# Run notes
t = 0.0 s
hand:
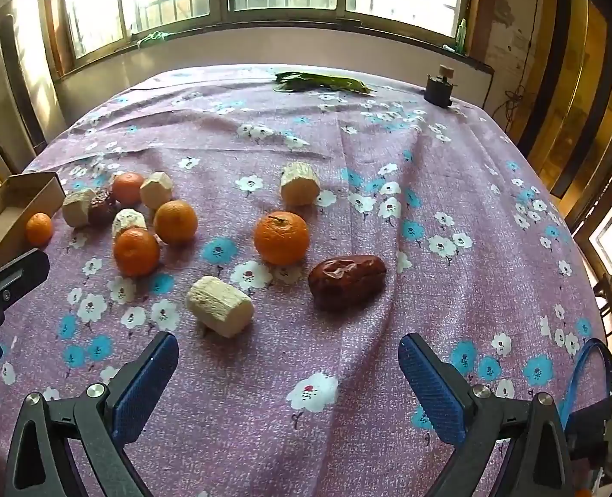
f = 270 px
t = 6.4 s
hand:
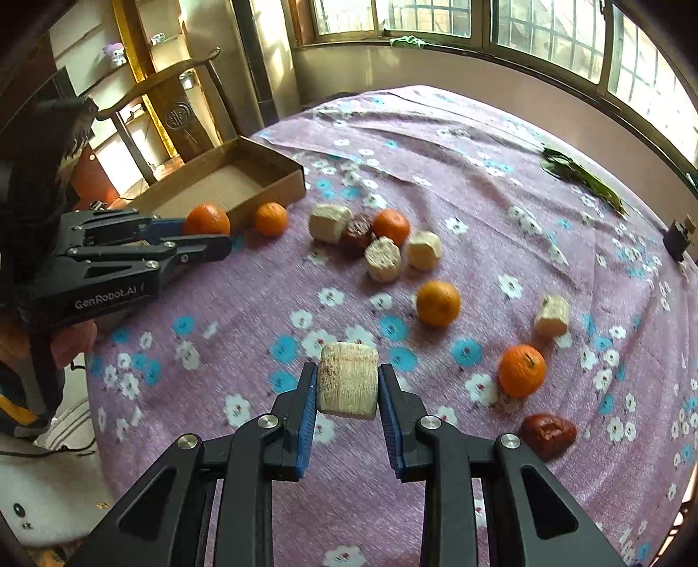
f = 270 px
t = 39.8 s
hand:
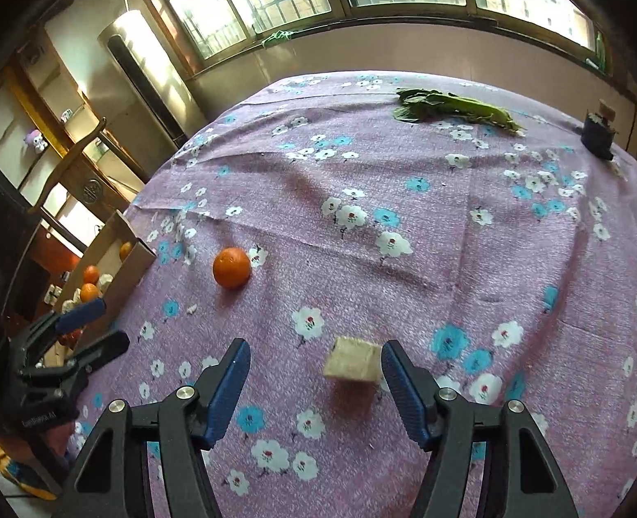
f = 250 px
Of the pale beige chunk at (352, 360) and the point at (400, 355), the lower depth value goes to the point at (400, 355).
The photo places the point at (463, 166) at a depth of 8.3 inches.
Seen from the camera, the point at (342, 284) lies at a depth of 7.1 inches.
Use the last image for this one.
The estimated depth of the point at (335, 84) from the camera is 17.2 inches.
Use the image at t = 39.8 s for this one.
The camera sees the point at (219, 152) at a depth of 15.3 inches.
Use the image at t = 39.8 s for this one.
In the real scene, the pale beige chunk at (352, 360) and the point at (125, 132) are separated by 87.4 inches, point to point.
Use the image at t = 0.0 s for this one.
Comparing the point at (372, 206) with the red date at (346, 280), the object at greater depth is the point at (372, 206).
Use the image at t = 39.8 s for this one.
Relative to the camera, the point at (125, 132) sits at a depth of 52.8 inches.
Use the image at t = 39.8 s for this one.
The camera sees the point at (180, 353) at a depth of 7.5 inches.
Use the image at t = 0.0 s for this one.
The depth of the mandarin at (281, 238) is 6.4 inches.
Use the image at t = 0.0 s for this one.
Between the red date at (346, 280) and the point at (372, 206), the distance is 3.8 inches.
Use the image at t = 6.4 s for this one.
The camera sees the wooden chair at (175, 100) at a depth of 21.6 inches.
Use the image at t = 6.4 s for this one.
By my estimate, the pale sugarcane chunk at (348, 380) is 4.0 inches from the camera.
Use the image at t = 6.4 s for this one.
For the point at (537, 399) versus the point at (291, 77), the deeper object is the point at (291, 77).
